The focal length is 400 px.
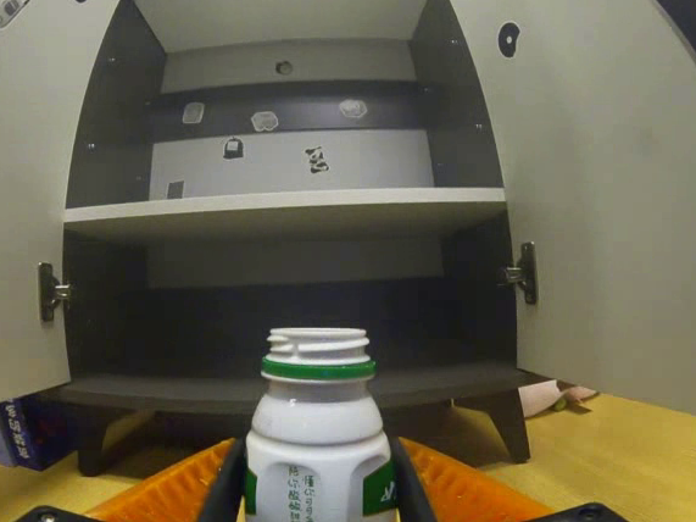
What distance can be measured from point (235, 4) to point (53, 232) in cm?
51.4

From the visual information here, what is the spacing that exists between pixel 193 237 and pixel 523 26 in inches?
18.22

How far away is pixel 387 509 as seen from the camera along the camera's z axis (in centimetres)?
11.1

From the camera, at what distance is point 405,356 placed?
0.46m

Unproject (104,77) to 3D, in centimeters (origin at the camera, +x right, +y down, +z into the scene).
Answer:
(-31.8, -27.8, 38.8)

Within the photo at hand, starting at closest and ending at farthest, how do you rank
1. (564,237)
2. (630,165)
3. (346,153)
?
1. (630,165)
2. (564,237)
3. (346,153)

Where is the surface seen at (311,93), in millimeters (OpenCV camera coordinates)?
(-60, -338, 631)

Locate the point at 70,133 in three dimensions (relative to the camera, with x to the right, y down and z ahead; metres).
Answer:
(-0.295, -0.156, 0.319)

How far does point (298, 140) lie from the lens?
62.7 centimetres

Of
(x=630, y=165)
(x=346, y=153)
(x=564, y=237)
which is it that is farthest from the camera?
(x=346, y=153)

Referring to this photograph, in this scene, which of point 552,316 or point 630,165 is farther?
point 552,316

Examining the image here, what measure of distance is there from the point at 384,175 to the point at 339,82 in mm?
215

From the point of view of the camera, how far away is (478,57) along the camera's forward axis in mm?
370

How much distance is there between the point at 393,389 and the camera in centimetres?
34.9

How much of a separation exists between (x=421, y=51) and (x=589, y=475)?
75.3 cm

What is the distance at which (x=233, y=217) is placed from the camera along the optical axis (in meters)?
0.37

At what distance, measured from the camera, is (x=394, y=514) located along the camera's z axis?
0.11m

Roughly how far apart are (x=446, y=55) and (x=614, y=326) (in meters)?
0.47

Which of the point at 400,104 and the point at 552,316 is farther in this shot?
the point at 400,104

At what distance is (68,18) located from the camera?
260mm

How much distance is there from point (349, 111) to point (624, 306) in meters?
0.57

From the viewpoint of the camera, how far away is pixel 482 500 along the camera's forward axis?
9.0 centimetres

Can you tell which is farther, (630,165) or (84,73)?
(84,73)
